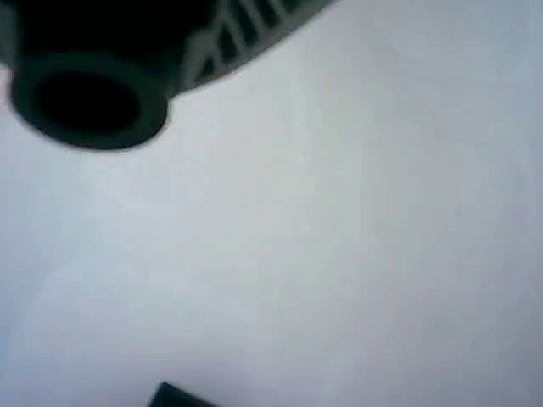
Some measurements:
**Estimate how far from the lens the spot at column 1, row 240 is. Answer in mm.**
Roughly 230 millimeters

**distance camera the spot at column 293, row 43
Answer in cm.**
Roughly 18.9 centimeters

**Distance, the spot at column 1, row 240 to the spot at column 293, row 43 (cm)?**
Roughly 20.5 centimeters

